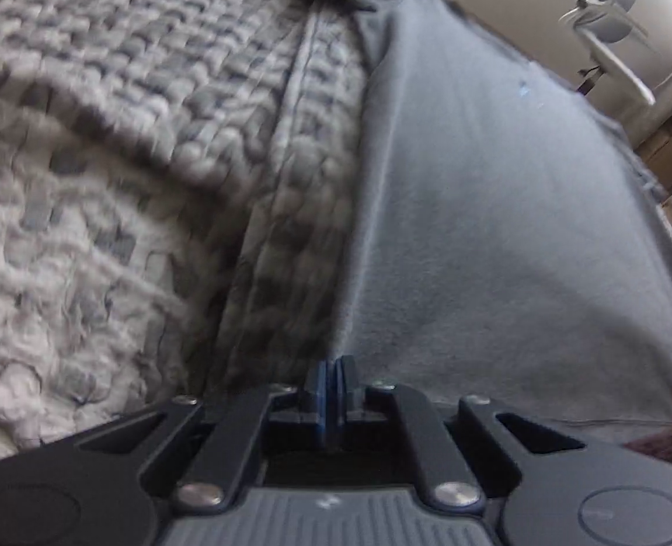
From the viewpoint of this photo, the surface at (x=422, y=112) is 28.1 cm away.
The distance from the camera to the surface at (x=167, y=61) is 22.9 cm.
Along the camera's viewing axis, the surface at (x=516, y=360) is 21.7 cm out.
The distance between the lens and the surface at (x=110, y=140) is 17.5 cm.
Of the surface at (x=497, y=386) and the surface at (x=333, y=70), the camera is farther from the surface at (x=333, y=70).
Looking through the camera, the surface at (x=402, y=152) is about 24.8 cm away.
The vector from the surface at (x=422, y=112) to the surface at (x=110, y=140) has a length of 20.0 cm.
